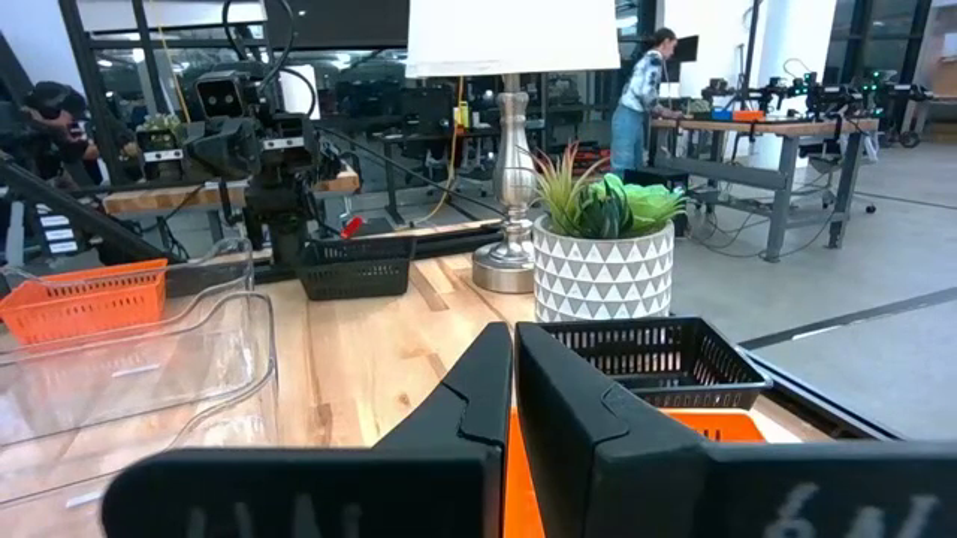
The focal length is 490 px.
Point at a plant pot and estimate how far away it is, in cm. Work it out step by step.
Location: (603, 278)
Endpoints: (536, 269), (670, 269)
Span in pixels = 670 - 536 = 134 px
True span ≈ 11.9 cm
Depth = focal length * true span / span in pixels = 490 * 11.9 / 134 = 43.5 cm
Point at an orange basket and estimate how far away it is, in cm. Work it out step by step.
Location: (108, 298)
Endpoints: (80, 270), (91, 332)
Span in pixels = sqrt((91 - 80)^2 + (332 - 270)^2) = 63 px
True span ≈ 7.4 cm
Depth = focal length * true span / span in pixels = 490 * 7.4 / 63 = 57.6 cm
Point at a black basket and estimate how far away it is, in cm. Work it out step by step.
Location: (356, 268)
Endpoints: (296, 271), (408, 266)
Span in pixels = sqrt((408 - 296)^2 + (271 - 266)^2) = 112 px
True span ≈ 14.4 cm
Depth = focal length * true span / span in pixels = 490 * 14.4 / 112 = 63.0 cm
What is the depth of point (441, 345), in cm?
50.8
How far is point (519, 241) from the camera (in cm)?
66.3
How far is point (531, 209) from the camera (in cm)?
76.9
